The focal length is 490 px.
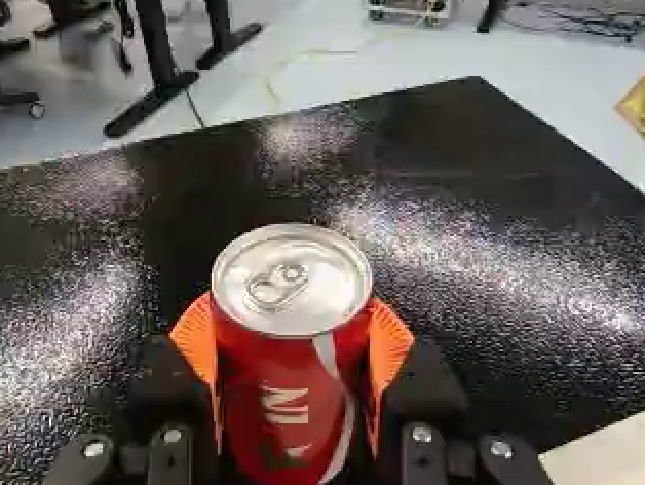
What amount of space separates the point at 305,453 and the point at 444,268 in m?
0.16

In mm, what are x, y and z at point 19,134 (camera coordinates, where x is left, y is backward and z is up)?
(1200, -1867, 427)

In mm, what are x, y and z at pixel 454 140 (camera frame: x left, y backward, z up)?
(-111, -421, 86)

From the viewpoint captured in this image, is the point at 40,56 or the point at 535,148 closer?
the point at 535,148

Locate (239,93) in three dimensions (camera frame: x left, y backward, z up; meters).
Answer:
(0.378, -2.186, 0.672)

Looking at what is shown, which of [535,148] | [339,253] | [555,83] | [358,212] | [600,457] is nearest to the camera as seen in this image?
[339,253]

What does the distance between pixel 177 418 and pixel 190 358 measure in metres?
0.02

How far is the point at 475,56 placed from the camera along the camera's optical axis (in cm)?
249.1

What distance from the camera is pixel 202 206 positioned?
353 millimetres

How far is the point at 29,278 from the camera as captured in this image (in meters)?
0.30

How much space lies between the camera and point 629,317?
28.8cm

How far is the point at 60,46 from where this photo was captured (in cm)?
253.4

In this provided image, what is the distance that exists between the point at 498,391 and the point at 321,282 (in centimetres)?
14.0

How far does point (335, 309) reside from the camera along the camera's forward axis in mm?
157

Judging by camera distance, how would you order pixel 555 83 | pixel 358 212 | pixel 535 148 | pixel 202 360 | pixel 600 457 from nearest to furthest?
pixel 202 360, pixel 600 457, pixel 358 212, pixel 535 148, pixel 555 83

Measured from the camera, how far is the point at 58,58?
241.6 cm

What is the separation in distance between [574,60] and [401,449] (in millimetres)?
2796

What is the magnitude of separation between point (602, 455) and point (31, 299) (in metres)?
0.31

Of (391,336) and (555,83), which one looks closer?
(391,336)

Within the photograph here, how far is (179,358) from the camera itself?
15.1 centimetres

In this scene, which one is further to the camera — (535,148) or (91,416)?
(535,148)

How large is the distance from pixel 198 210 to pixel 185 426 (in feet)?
0.79

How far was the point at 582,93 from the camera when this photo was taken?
220.6 cm
